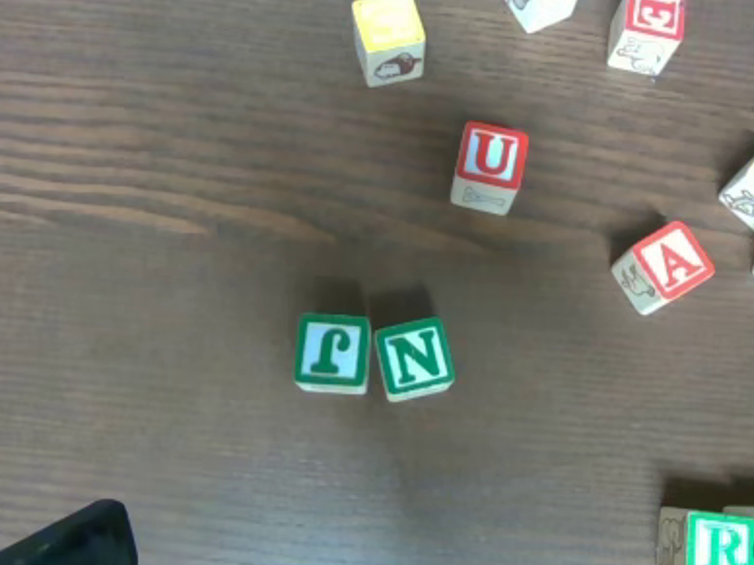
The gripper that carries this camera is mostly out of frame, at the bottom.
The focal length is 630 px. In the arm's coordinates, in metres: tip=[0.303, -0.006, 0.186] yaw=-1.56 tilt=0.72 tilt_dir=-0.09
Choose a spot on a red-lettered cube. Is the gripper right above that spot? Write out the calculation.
Red-lettered cube: pixel (661, 268)
Going straight down, the gripper lands at: (397, 503)
Offset right in the picture ≈ 0.115 m
Offset up in the picture ≈ 0.103 m
Picture right, in the arm's axes = (cos(yaw), sin(yaw)) = (cos(-1.56), sin(-1.56)) = (0.011, -1.000)
Picture up, in the arm's axes = (-sin(yaw), cos(yaw)) = (1.000, 0.011)
Move = offset right × picture right + offset up × picture up = 0.115 × (0.011, -1.000) + 0.103 × (1.000, 0.011) = (0.104, -0.114) m
Goal = tip + move = (0.303, -0.006) + (0.104, -0.114) = (0.407, -0.120) m
Length of the move = √(0.104² + (-0.114)²) = 0.154 m
Lined up (within 0.02 m)? 0.154 ≥ 0.02, so no
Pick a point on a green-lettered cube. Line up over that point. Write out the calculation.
Green-lettered cube: pixel (333, 334)
Going straight down, the gripper lands at: (397, 503)
Offset right in the picture ≈ -0.029 m
Offset up in the picture ≈ 0.069 m
Picture right, in the arm's axes = (cos(yaw), sin(yaw)) = (cos(-1.56), sin(-1.56)) = (0.011, -1.000)
Picture up, in the arm's axes = (-sin(yaw), cos(yaw)) = (1.000, 0.011)
Move = offset right × picture right + offset up × picture up = -0.029 × (0.011, -1.000) + 0.069 × (1.000, 0.011) = (0.069, 0.030) m
Goal = tip + move = (0.303, -0.006) + (0.069, 0.030) = (0.372, 0.024) m
Length of the move = √(0.069² + 0.030²) = 0.075 m
Lined up before moving (within 0.02 m)? 0.075 ≥ 0.02, so no
